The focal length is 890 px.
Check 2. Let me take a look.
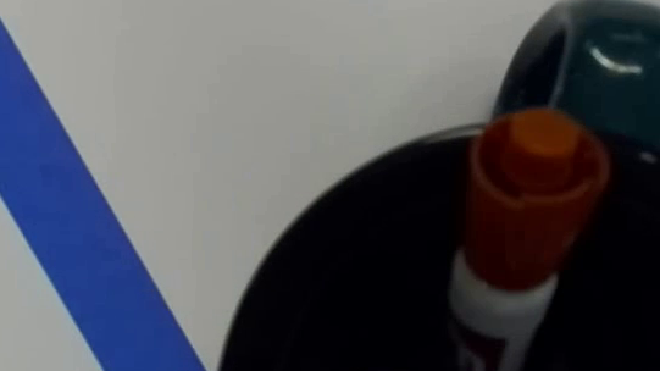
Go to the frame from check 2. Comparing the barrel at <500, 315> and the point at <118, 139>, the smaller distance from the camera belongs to the barrel at <500, 315>.
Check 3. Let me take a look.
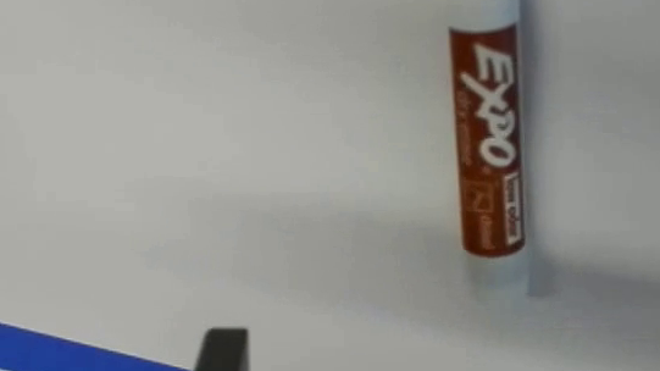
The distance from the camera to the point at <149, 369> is 314 mm.
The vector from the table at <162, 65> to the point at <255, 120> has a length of 29 mm.
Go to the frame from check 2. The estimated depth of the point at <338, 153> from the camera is 237 mm.
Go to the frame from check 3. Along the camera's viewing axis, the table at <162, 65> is 250 mm out.
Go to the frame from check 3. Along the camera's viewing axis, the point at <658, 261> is 256 mm out.
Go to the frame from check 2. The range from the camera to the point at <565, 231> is 127 mm.
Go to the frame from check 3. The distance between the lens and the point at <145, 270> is 290 mm.
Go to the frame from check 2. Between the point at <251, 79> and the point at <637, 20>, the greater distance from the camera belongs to the point at <251, 79>.
